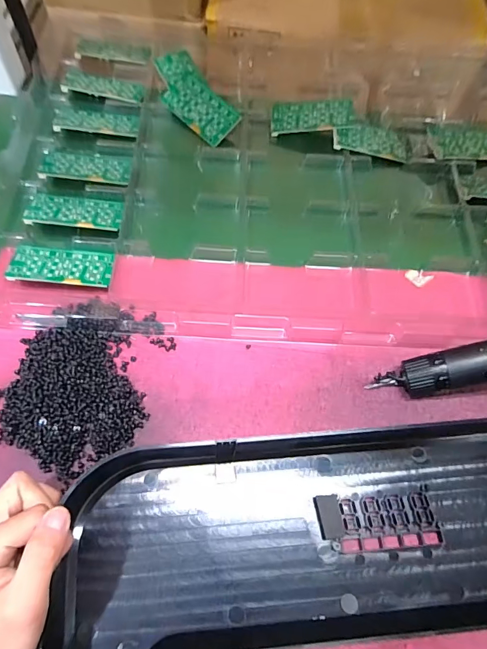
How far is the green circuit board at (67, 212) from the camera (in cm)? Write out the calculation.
Endpoints: (24, 207), (123, 217)
Real size ~ 10.1 cm
Size in pixels = sqrt((123 - 24)**2 + (217 - 207)**2) = 100 px
Focal length ~ 400 px
Distance from the camera = focal length * real size / size in pixels = 400 * 10.1 / 100 = 40.4 cm
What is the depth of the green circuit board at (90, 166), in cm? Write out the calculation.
Endpoints: (40, 161), (131, 172)
Real size ~ 10.0 cm
Size in pixels = sqrt((131 - 40)**2 + (172 - 161)**2) = 92 px
Distance from the camera = focal length * real size / size in pixels = 400 * 10.0 / 92 = 43.5 cm
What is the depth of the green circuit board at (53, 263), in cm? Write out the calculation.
Endpoints: (9, 261), (112, 272)
Real size ~ 9.9 cm
Size in pixels = sqrt((112 - 9)**2 + (272 - 261)**2) = 104 px
Distance from the camera = focal length * real size / size in pixels = 400 * 9.9 / 104 = 38.1 cm
